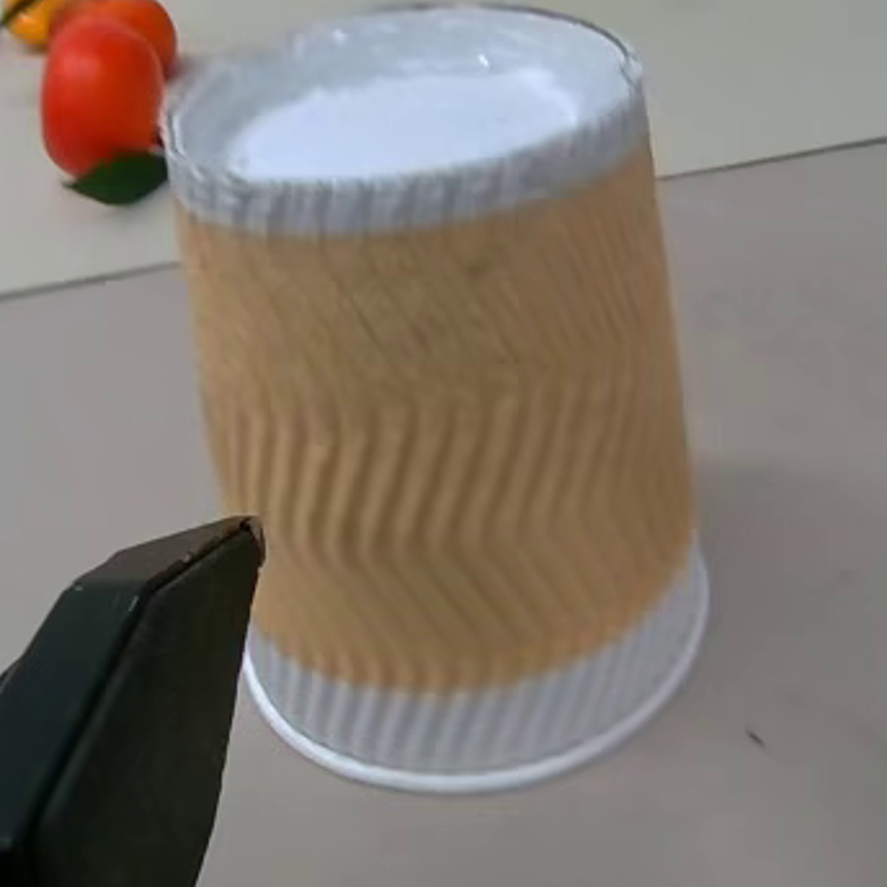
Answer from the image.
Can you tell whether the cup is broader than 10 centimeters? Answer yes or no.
No.

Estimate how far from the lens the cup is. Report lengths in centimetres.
12.9

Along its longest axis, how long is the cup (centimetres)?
11.3

